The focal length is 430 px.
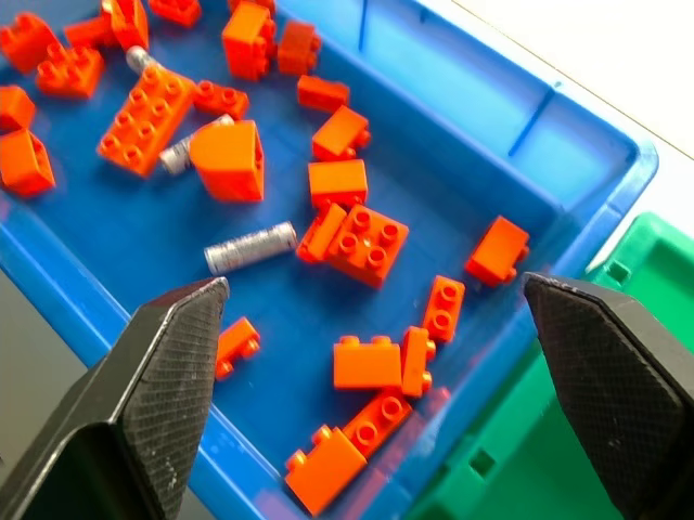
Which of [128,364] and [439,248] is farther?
[439,248]

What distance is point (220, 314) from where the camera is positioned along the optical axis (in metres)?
0.097

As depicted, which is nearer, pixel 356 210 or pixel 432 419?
pixel 432 419

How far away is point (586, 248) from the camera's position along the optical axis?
0.175 metres

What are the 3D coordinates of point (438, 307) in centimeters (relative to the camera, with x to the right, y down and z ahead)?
(4.8, 2.4, 21.2)

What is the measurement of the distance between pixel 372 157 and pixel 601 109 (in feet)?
0.378

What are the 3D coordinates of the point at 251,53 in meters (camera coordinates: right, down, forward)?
(-0.053, -0.120, 0.251)

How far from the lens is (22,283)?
0.527 ft

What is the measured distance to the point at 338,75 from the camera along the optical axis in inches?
10.53

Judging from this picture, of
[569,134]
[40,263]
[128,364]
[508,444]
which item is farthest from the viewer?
[569,134]

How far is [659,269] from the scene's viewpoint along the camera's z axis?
167 millimetres

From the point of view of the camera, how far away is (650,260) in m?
0.166

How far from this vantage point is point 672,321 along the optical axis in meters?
0.174

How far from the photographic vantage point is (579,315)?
0.078 m

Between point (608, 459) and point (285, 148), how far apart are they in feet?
0.715

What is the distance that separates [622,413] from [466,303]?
15.5 cm

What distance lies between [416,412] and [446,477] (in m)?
0.053

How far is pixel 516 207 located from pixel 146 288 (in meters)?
0.202

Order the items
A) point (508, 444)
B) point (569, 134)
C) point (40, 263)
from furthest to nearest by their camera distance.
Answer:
point (569, 134)
point (40, 263)
point (508, 444)

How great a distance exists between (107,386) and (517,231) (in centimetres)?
20.7

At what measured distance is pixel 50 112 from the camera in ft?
0.842

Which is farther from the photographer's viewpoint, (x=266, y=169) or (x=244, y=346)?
(x=266, y=169)

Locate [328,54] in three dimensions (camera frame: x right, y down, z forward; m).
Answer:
(-0.008, -0.129, 0.272)
